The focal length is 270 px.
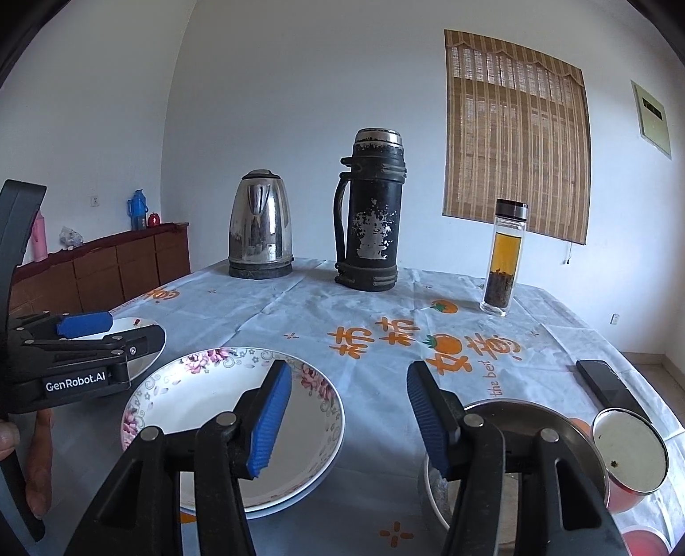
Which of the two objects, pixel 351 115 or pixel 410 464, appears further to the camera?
pixel 351 115

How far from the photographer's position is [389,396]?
0.813ft

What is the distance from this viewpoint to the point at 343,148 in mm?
1703

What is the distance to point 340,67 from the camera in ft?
5.019

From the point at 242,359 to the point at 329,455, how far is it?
14.2cm

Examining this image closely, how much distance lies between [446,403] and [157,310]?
0.481m

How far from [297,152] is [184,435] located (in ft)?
6.506

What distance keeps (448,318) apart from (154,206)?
9.206 feet

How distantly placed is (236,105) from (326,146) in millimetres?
929

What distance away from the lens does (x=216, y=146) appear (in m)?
1.930

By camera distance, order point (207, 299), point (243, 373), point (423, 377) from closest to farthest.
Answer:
1. point (423, 377)
2. point (243, 373)
3. point (207, 299)

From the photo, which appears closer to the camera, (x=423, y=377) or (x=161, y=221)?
(x=423, y=377)

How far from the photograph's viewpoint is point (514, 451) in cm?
5.9

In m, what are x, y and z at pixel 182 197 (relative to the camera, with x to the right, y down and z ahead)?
(-1.487, -0.774, 2.142)

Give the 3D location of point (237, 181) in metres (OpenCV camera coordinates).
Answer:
(-0.837, -0.777, 1.965)

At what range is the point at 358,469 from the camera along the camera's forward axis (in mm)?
163

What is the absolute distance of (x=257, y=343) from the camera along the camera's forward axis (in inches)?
12.97

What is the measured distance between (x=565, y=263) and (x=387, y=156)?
184.3 centimetres

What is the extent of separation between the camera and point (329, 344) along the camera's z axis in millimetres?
339

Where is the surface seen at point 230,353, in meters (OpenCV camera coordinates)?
(-0.110, 0.072, 0.243)

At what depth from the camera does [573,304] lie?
5.016 ft

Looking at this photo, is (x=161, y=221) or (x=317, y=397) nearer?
(x=317, y=397)

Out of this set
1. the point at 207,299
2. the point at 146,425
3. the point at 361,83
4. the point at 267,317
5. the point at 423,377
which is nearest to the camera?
the point at 423,377
